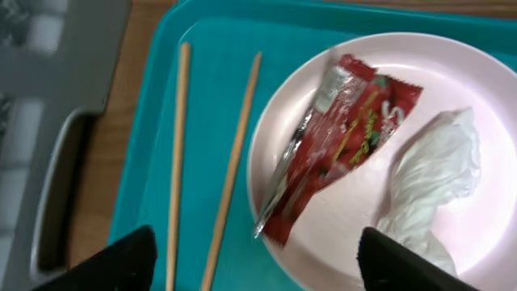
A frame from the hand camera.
Q: After the wrist spins the camera 180 degrees about its viewing axis, where does the red-and-white snack wrapper appear, right or left?
A: left
Q: If one arm comes in from the left edge of the photo and another from the right, which arm is nearer to the red-and-white snack wrapper, left or right?
A: right
